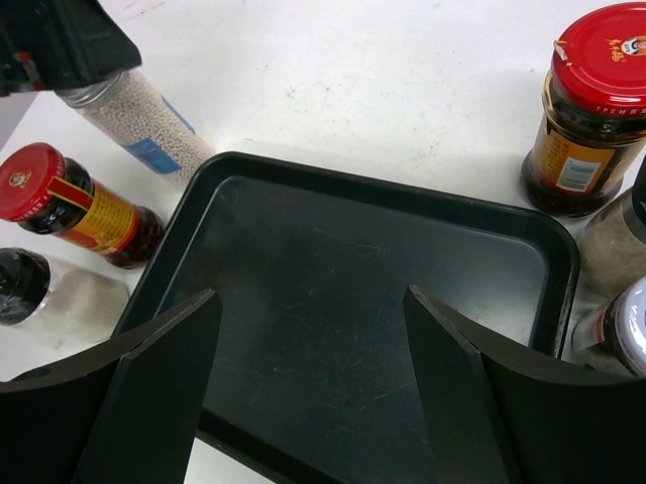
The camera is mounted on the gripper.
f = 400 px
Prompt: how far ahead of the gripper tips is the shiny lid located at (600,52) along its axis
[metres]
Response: 0.116 m in the pointing direction.

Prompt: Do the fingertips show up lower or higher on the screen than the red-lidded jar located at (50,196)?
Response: The fingertips are lower in the 2D image.

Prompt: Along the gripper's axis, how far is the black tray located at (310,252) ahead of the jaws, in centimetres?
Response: Still 14.2 cm.

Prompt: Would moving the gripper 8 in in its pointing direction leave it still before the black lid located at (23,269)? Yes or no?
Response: No.

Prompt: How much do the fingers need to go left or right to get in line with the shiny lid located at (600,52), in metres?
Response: Looks like 0.142 m right.

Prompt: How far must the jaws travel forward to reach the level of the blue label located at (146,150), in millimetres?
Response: Around 212 mm forward.

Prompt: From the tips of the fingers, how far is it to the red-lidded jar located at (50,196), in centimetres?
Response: It's 24.9 cm.

